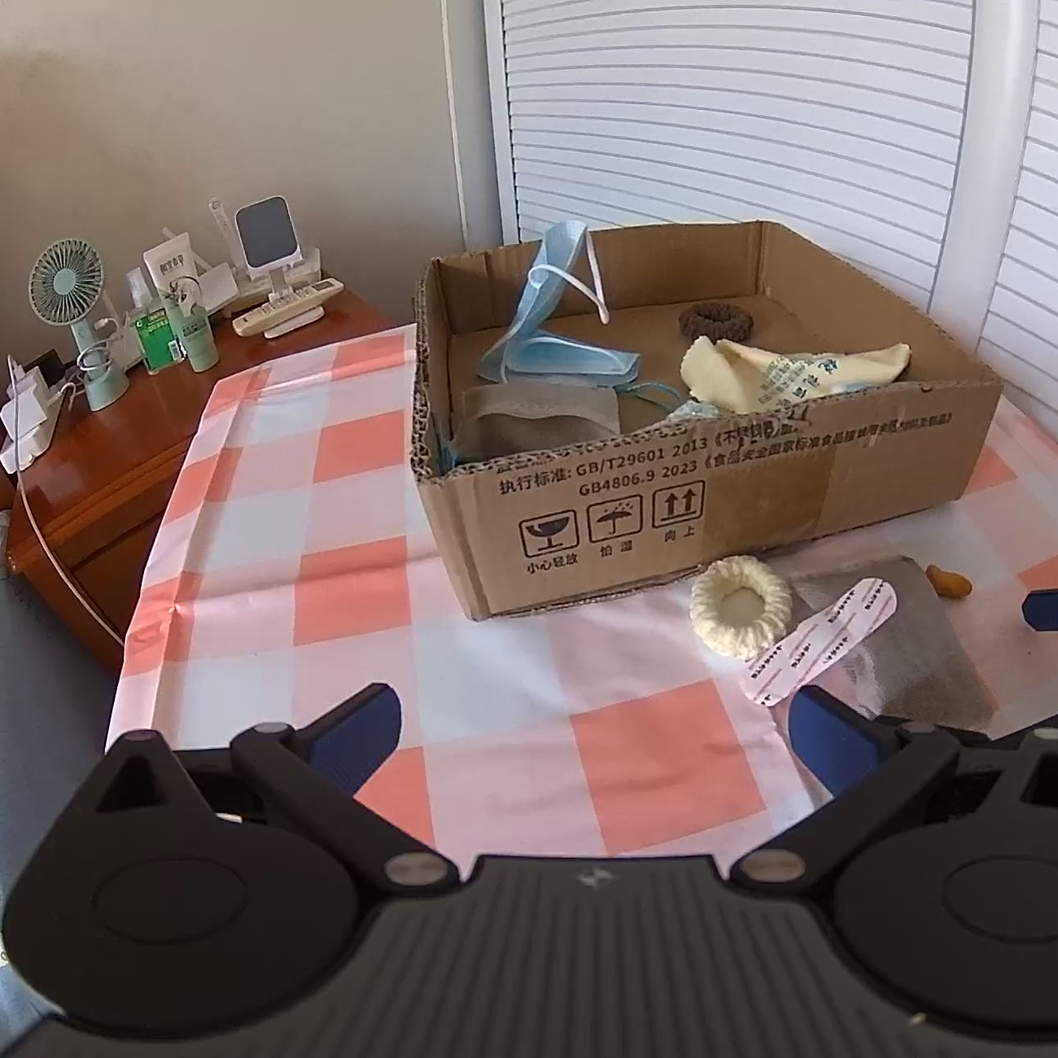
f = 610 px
Picture this frame reflected across its horizontal center line. On which side of the blue face mask, left or right, does the cream scrunchie @ column 730, row 574 land?
=> right
Towing the cream scrunchie @ column 730, row 574 and the brown scrunchie @ column 721, row 321 away from the lens together, is the brown scrunchie @ column 721, row 321 the trailing one?
=> no
Raising the minimum range of a depth filter until one of the brown scrunchie @ column 721, row 321 or the cream scrunchie @ column 730, row 574 is dropped, which goes first?
=> the cream scrunchie
Which edge of the image, left or right, should be trimmed inward to remove the cream scrunchie @ column 730, row 574 while keeping the blue face mask?
=> right
